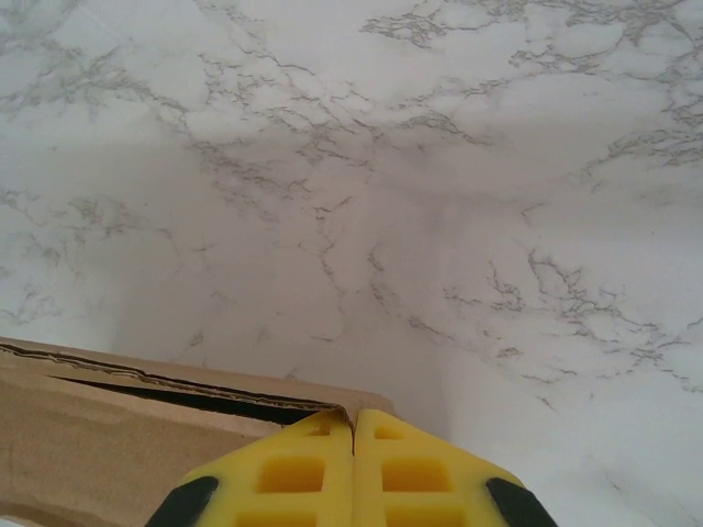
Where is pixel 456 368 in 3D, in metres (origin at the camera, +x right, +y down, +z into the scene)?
(0.064, 0.062, 0.265)

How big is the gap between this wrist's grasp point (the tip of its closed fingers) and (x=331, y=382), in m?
0.202

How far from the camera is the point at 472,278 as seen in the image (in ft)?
0.891

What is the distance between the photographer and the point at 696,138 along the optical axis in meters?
0.244

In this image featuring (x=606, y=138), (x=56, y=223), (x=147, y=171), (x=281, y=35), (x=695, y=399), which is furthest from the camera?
(x=56, y=223)

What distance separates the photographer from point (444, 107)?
298 mm

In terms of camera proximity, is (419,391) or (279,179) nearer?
(419,391)

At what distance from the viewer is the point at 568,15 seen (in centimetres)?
28.0

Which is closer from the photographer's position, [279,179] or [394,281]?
[394,281]

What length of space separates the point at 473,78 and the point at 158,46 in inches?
11.76

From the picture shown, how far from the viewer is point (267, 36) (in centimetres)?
36.2

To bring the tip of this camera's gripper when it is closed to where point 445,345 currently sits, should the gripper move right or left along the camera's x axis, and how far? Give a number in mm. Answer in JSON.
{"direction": "right", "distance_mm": 58}

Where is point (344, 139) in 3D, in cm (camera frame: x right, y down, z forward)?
(-0.5, -9.4, 32.0)

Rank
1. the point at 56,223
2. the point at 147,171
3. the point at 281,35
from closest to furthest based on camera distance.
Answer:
1. the point at 281,35
2. the point at 147,171
3. the point at 56,223

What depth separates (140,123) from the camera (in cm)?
39.4

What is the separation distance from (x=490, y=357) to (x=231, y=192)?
229mm

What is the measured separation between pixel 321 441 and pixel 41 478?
16.7cm

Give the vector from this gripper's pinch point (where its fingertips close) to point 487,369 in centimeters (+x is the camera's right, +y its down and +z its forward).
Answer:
(8.1, 2.5, 16.6)

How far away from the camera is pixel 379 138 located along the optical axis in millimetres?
310

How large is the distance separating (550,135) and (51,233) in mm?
437

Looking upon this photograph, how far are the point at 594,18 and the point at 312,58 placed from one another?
0.199 meters

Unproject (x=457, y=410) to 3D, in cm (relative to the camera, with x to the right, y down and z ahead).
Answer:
(6.4, 8.6, 26.0)

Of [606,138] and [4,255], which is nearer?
[606,138]

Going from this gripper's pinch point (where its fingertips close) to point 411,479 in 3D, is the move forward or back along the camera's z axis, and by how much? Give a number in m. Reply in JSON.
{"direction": "back", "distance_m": 0.021}

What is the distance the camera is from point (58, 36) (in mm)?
460

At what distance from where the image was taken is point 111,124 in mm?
407

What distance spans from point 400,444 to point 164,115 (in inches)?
15.55
